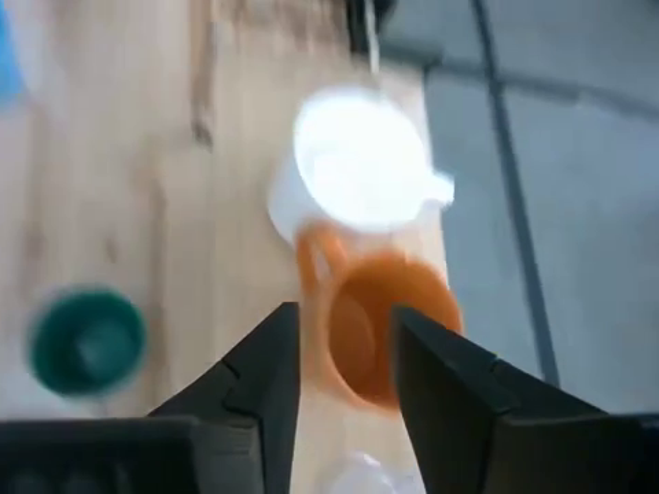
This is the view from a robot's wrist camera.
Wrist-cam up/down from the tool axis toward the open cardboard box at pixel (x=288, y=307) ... not in this picture
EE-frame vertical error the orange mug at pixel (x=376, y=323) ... down 9.6 cm
